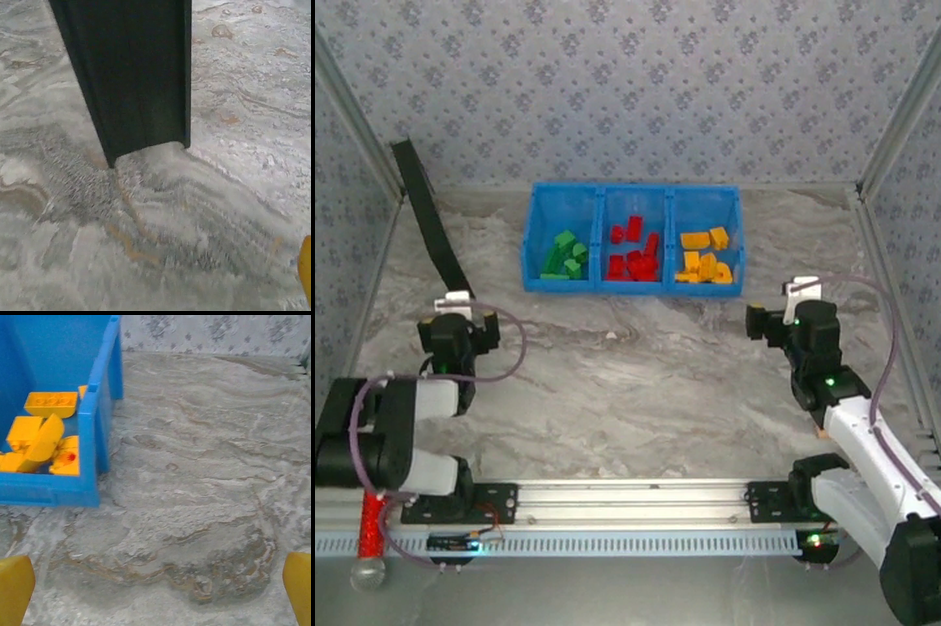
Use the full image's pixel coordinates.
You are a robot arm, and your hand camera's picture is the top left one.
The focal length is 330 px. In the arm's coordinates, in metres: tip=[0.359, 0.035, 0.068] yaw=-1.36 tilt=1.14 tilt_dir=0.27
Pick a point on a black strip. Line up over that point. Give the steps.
Black strip: pixel (122, 37)
Spot straight below the gripper: (147, 300)
Gap right in the picture ≈ 0.000 m
Gap up in the picture ≈ 0.067 m
Picture right, in the arm's axes = (cos(yaw), sin(yaw)) = (cos(-1.36), sin(-1.36)) = (0.209, -0.978)
Picture up, in the arm's axes = (-sin(yaw), cos(yaw)) = (0.978, 0.209)
Move = gap right · picture right + gap up · picture up = 0.000 · (0.209, -0.978) + 0.067 · (0.978, 0.209) = (0.066, 0.014) m
Goal = tip + move = (0.359, 0.035) + (0.066, 0.014) = (0.425, 0.049) m
Length of the move = √(0.066² + 0.014²) = 0.067 m
Lined up to begin with (within 0.02 m)? 0.067 ≥ 0.02, so no
